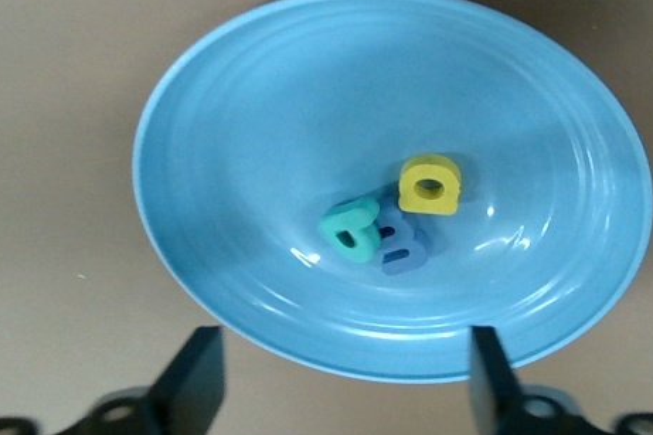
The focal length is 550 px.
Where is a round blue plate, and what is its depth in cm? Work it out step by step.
Location: (235, 121)
Endpoints: (134, 153), (652, 218)
Apparent size = √((652 − 134)² + (218 − 153)²) = 522 px
True size ≈ 18.9 cm
Distance = focal length × true size / apparent size = 550 × 18.9 / 522 = 19.9 cm
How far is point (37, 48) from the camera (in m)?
0.213
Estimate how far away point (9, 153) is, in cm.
24.5
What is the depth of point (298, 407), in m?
0.335
